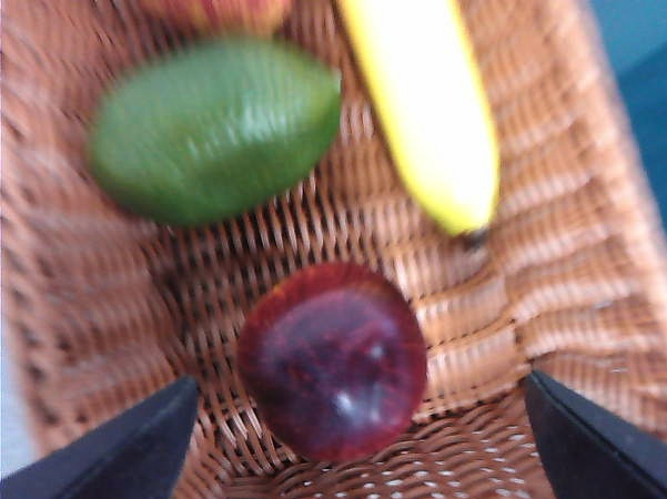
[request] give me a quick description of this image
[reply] A blurry close-up looking into a brown woven basket holding a yellow banana, a green fruit, a dark red round fruit and part of another reddish one, with two dark gripper fingers at the bottom corners.
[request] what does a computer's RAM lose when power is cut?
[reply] its stored data
[request] Is the fingertip distance to the green fruit at <213, 126> shorter than 6 centimetres?
[reply] no
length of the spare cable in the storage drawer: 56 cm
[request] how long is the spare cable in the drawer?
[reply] The spare cable is 56 cm long.
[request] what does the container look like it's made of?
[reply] It looks like woven wicker or a similar wicker-style material.
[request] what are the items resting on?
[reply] the bottom of a brown woven basket
